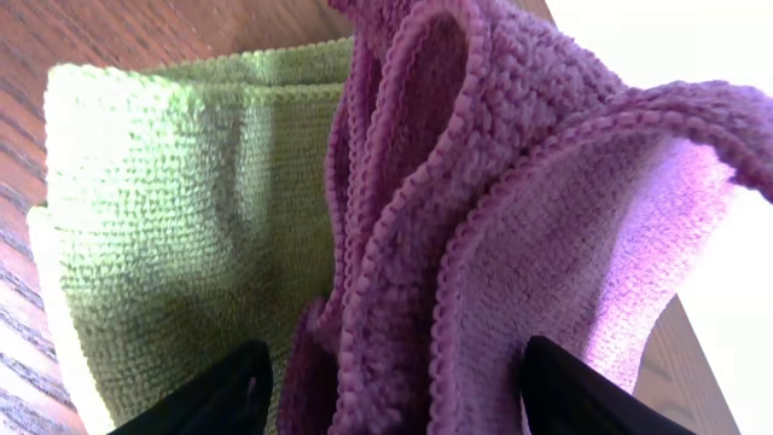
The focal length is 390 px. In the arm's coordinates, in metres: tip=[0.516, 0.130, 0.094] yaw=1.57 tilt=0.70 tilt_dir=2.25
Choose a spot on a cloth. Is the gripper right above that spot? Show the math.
Cloth: pixel (178, 254)
Where the gripper would land: (385, 357)
Error right in the picture ≈ -0.042 m
Error up in the picture ≈ 0.025 m
Picture right, in the arm's axes = (cos(yaw), sin(yaw)) = (cos(1.57), sin(1.57)) = (0.001, 1.000)
Picture up, in the arm's axes = (-sin(yaw), cos(yaw)) = (-1.000, 0.001)
Move = error right × picture right + error up × picture up = -0.042 × (0.001, 1.000) + 0.025 × (-1.000, 0.001) = (-0.025, -0.042) m
Target = tip + move = (0.516, 0.130) + (-0.025, -0.042) = (0.491, 0.088) m
Distance to move = √((-0.025)² + (-0.042)²) = 0.049 m
Lined up (within 0.02 m)? 0.049 ≥ 0.02, so no
